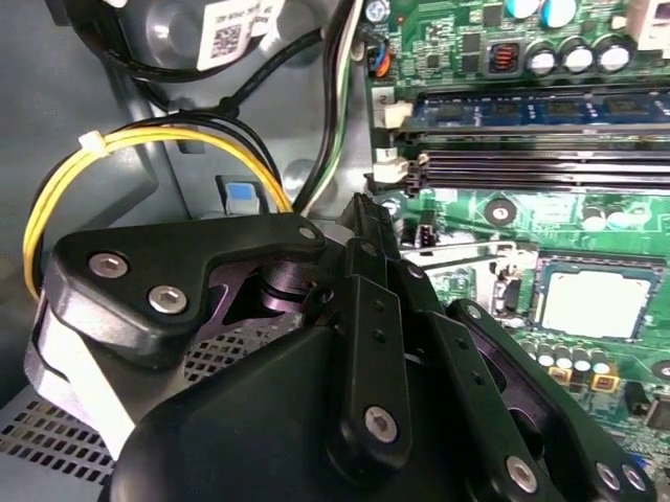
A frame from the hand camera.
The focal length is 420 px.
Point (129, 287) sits 7.0 centimeters from the camera.
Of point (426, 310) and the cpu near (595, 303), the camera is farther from the cpu near (595, 303).
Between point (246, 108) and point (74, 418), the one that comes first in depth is point (74, 418).
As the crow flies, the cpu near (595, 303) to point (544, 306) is 1.8 centimeters.
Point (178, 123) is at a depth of 11.7 centimeters.
